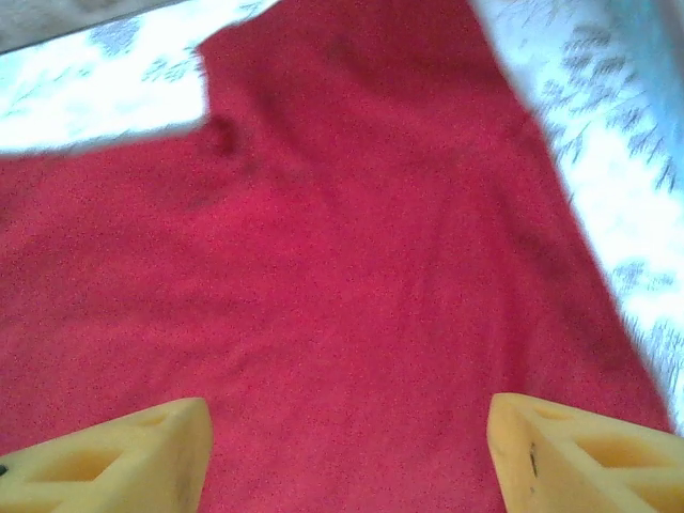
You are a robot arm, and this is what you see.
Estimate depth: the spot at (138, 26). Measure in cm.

It's 33.6 cm away.

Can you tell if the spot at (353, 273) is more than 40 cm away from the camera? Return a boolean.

false

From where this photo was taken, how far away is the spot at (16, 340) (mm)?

350 mm, roughly.

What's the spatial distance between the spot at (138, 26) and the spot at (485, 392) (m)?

Around 0.376 m, point to point.

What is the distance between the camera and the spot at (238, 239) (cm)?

28.7 cm.

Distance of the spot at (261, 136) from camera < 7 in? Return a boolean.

false

